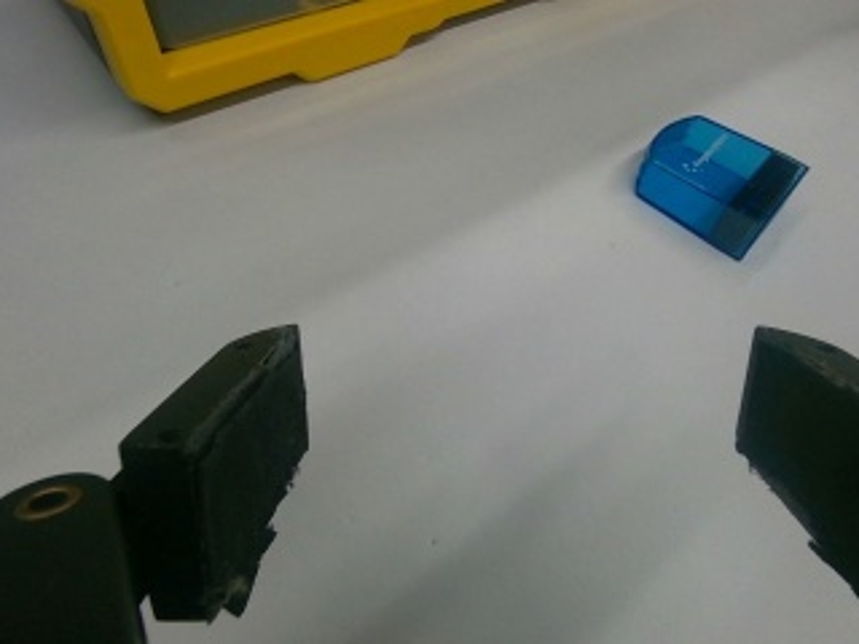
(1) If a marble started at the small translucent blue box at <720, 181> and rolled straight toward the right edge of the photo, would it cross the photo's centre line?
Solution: no
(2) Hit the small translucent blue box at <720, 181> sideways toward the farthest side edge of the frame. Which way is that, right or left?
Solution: left
